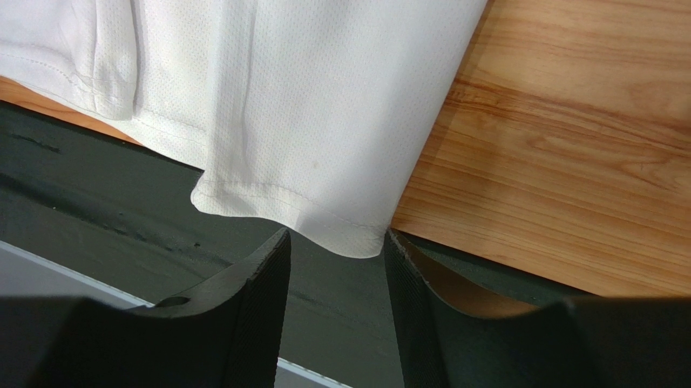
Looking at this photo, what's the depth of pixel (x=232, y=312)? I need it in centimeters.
around 6.9 cm
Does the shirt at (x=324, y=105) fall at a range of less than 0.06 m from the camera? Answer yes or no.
no
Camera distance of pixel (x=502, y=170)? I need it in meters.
around 0.126 m
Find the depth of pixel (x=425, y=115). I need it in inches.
around 4.8 in
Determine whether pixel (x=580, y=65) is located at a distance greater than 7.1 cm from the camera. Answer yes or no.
yes
